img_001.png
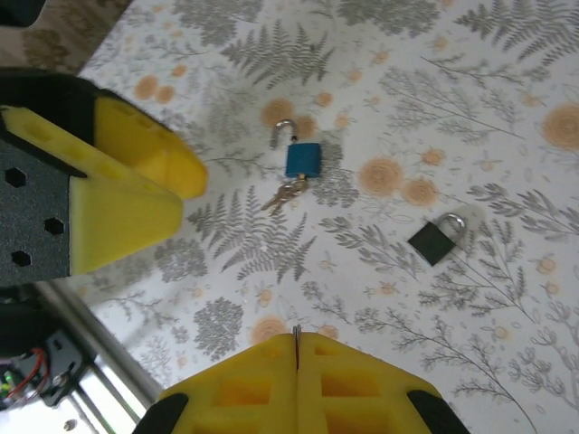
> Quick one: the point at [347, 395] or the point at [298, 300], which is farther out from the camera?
point at [298, 300]
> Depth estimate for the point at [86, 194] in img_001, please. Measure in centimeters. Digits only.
10.4
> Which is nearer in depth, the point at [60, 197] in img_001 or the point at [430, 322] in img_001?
point at [60, 197] in img_001
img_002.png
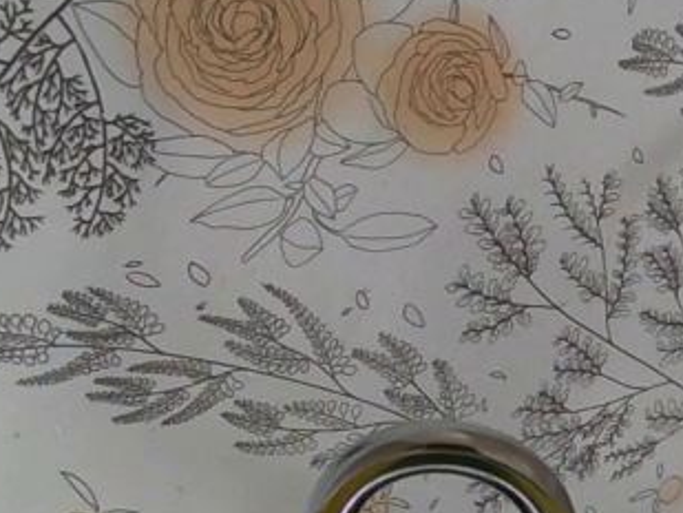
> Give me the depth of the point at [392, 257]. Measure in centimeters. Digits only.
18.1
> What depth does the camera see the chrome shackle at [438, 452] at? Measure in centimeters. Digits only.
8.0
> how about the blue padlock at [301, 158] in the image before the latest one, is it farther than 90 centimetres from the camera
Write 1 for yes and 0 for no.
0
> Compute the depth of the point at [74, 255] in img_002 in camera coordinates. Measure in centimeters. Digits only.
15.9
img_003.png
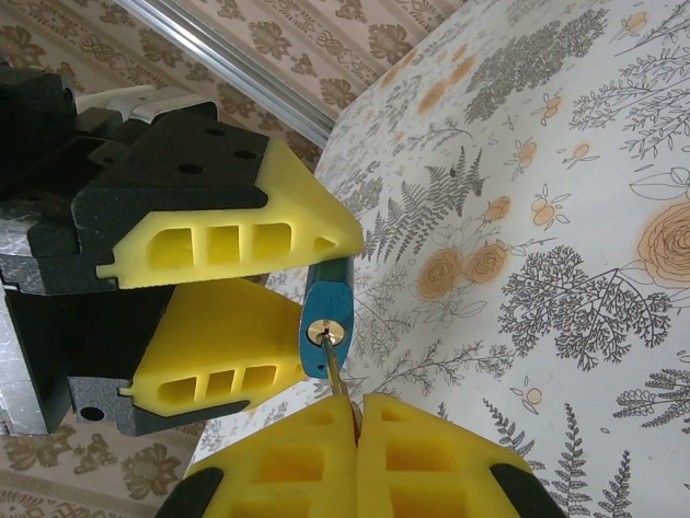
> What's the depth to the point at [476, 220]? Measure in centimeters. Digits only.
28.7
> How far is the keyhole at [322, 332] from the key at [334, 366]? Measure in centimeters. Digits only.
1.2
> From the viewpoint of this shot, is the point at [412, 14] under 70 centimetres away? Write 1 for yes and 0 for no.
1
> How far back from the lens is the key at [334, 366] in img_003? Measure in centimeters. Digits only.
11.2
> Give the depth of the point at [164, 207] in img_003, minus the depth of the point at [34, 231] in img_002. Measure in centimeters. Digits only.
-6.5
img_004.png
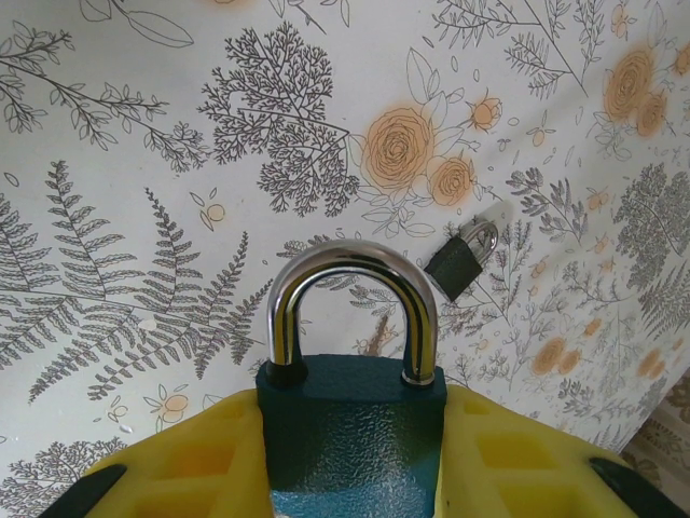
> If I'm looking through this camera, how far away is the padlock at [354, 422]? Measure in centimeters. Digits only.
7.9
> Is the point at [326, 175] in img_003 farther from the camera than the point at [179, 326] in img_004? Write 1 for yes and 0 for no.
1
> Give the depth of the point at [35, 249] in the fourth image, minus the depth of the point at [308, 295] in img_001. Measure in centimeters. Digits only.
-19.7
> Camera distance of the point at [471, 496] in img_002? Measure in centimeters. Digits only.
21.0
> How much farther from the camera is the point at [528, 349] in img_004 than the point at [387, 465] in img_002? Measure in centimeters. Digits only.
26.2
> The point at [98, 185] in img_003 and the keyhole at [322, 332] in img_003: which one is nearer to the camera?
point at [98, 185] in img_003
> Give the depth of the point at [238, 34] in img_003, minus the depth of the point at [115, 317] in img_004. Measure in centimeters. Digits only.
50.9
